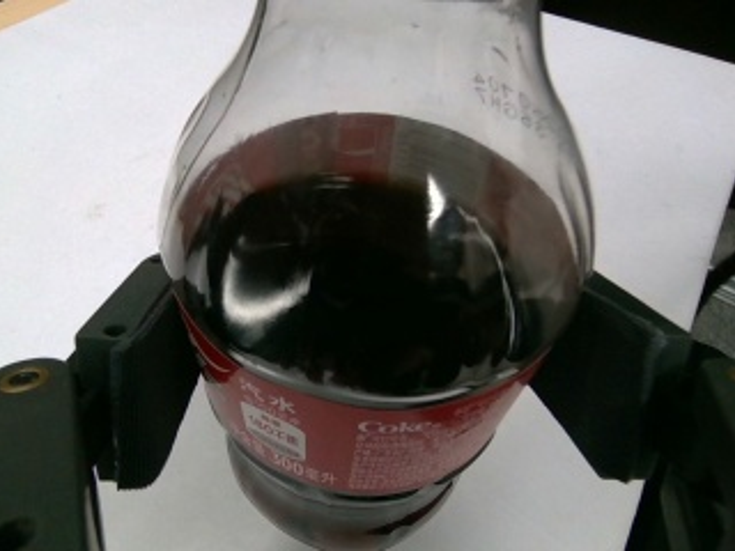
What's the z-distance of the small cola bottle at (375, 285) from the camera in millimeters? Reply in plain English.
I'd estimate 67 millimetres.

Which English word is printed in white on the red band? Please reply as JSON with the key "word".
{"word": "Coke"}

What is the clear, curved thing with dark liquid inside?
A bottle

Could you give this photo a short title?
Cola bottle held in a black gripper

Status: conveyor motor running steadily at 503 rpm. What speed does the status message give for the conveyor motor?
503 rpm

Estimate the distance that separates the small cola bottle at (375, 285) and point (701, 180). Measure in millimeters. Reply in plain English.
Around 335 millimetres, point to point.

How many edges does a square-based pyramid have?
Eight

